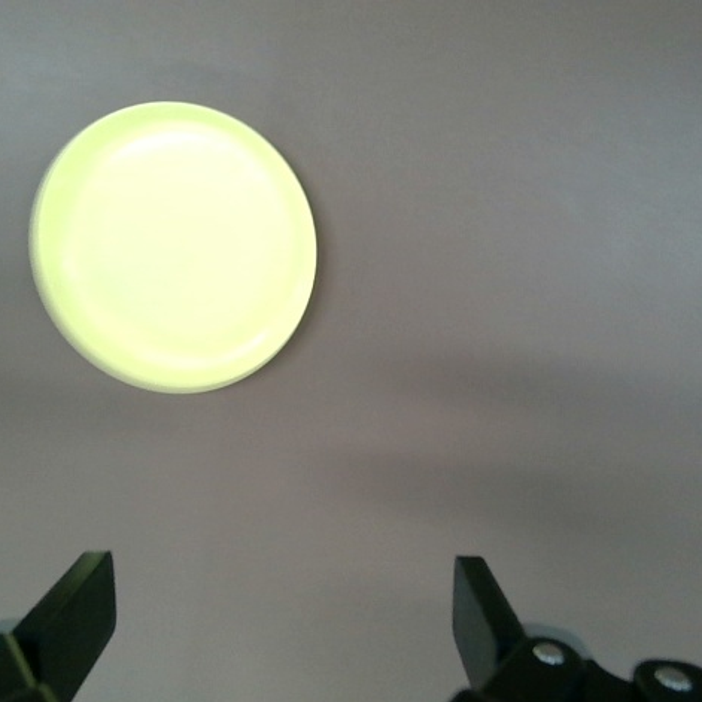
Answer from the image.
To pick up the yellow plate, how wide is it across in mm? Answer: About 190 millimetres.
